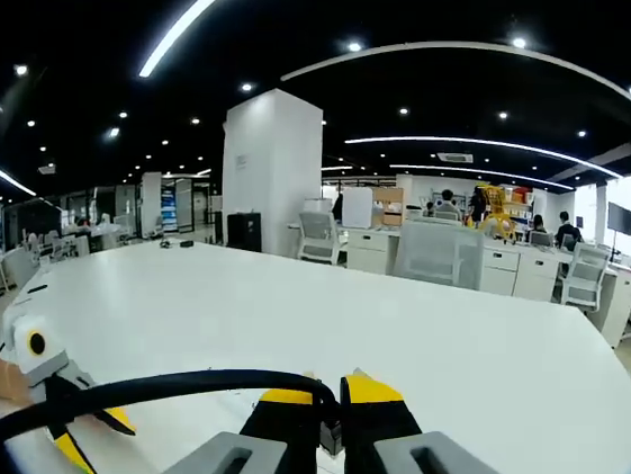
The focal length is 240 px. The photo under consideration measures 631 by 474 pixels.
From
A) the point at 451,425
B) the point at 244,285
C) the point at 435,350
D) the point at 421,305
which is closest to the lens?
the point at 451,425

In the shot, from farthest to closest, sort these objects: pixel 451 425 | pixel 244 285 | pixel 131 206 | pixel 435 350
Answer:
pixel 131 206
pixel 244 285
pixel 435 350
pixel 451 425

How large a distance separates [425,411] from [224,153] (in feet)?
11.867

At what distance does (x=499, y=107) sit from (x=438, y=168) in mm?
2408

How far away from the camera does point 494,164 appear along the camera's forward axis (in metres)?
4.610

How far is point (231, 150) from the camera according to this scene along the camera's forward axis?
121.20 inches

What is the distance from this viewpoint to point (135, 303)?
46.1 centimetres

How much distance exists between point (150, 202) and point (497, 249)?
7529 millimetres

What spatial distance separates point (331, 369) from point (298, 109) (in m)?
3.332

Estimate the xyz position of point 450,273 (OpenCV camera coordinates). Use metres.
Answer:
(0.651, 0.162, 1.009)

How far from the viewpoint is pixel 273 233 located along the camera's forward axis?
2.817 metres

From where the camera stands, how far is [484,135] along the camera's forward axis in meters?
3.703

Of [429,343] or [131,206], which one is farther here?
[131,206]

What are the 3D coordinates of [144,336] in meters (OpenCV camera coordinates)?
(-0.321, 0.170, 0.328)

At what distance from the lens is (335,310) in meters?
0.486

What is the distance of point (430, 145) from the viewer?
15.428ft

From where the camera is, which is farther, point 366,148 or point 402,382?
point 366,148

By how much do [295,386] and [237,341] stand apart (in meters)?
0.310

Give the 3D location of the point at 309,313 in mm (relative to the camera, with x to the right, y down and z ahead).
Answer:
(-12, 156, 468)

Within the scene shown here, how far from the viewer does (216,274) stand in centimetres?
74.1

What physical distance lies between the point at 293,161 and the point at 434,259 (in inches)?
94.30

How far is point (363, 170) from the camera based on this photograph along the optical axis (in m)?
5.277

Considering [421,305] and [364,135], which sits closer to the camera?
[421,305]
